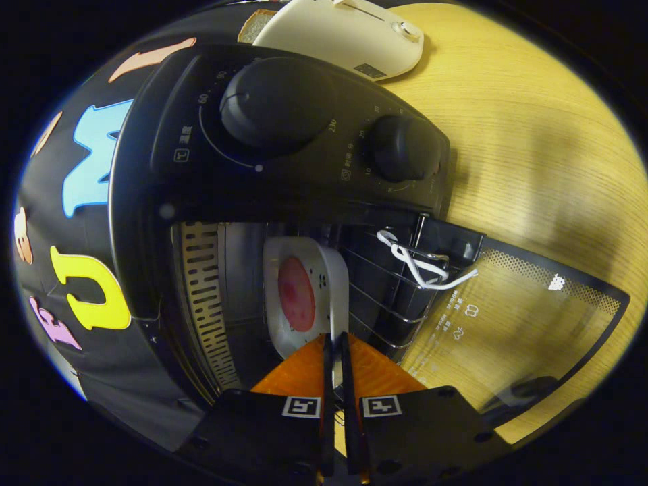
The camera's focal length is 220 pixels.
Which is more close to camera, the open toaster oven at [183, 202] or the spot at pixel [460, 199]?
The open toaster oven at [183, 202].

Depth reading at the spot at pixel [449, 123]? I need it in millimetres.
131 mm.

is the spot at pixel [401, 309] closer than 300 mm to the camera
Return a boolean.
True

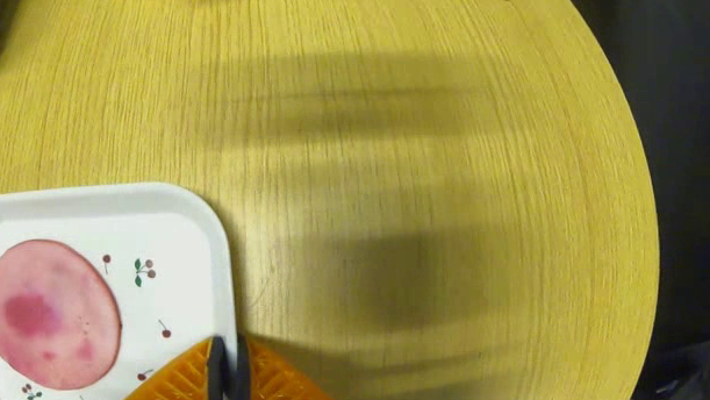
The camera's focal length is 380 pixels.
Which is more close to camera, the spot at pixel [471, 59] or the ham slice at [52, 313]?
The ham slice at [52, 313].

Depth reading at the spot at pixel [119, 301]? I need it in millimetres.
131 mm.

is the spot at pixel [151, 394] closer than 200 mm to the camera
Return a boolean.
True

